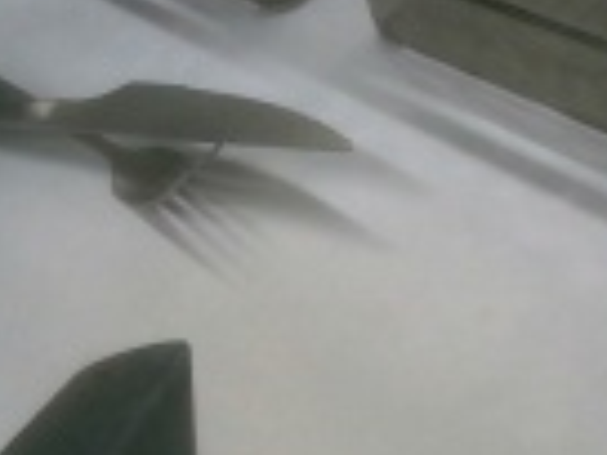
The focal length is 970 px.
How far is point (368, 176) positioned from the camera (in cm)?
27.6

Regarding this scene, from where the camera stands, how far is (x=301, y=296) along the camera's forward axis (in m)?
0.252

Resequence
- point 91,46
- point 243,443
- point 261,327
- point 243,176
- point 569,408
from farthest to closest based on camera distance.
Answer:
point 91,46
point 243,176
point 261,327
point 243,443
point 569,408

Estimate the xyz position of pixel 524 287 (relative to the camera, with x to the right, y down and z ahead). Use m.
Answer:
(0.054, 0.015, 0.231)

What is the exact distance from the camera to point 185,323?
0.847 ft

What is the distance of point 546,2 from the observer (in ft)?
0.975

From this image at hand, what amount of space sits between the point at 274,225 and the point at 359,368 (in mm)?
59

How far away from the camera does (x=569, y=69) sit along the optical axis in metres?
0.249

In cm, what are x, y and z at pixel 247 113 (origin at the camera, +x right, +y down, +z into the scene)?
(-1.4, -3.1, 27.5)

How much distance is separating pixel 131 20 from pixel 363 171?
138mm

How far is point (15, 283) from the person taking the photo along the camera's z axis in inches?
11.46

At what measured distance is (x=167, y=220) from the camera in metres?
0.289

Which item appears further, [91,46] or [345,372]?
[91,46]

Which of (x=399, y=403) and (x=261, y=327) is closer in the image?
(x=399, y=403)

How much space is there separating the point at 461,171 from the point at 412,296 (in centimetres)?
4.4

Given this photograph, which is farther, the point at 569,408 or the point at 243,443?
the point at 243,443

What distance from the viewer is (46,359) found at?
26.6cm

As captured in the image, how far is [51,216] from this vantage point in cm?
30.8

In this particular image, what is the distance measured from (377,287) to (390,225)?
0.021m

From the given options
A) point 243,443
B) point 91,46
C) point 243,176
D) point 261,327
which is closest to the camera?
point 243,443

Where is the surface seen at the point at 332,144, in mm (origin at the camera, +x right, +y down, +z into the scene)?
(8, -21, 256)

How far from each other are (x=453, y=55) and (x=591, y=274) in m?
0.090

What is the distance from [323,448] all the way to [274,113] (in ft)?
0.315
